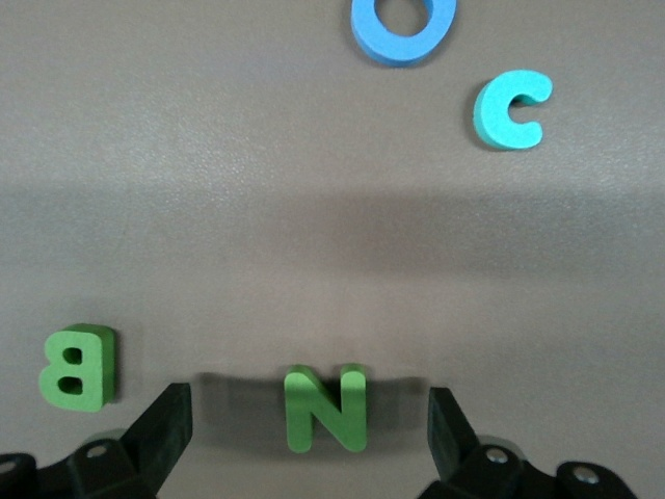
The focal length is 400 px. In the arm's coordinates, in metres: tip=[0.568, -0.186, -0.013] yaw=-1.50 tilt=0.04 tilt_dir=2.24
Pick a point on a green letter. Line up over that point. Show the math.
Green letter: pixel (308, 399)
Where the gripper would land: (310, 406)
Offset right in the picture ≈ 0.001 m
Offset up in the picture ≈ 0.011 m
Picture right, in the arm's axes = (cos(yaw), sin(yaw)) = (cos(-1.50), sin(-1.50)) = (0.071, -0.997)
Picture up, in the arm's axes = (-sin(yaw), cos(yaw)) = (0.997, 0.071)
Move = offset right * picture right + offset up * picture up = 0.001 * (0.071, -0.997) + 0.011 * (0.997, 0.071) = (0.011, 0.000) m
Goal = tip + move = (0.568, -0.186) + (0.011, 0.000) = (0.579, -0.186) m
Distance to move = sqrt(0.011^2 + 0.000^2) = 0.011 m
Lined up already (within 0.02 m)? 0.011 < 0.02, so yes
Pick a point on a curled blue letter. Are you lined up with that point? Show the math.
Curled blue letter: pixel (530, 87)
Where the gripper would land: (310, 406)
Offset right in the picture ≈ 0.076 m
Offset up in the picture ≈ 0.118 m
Picture right, in the arm's axes = (cos(yaw), sin(yaw)) = (cos(-1.50), sin(-1.50)) = (0.071, -0.997)
Picture up, in the arm's axes = (-sin(yaw), cos(yaw)) = (0.997, 0.071)
Move = offset right * picture right + offset up * picture up = 0.076 * (0.071, -0.997) + 0.118 * (0.997, 0.071) = (0.123, -0.067) m
Goal = tip + move = (0.568, -0.186) + (0.123, -0.067) = (0.691, -0.253) m
Distance to move = sqrt(0.123^2 + (-0.067)^2) = 0.140 m
Lined up (within 0.02 m)? 0.140 >= 0.02, so no
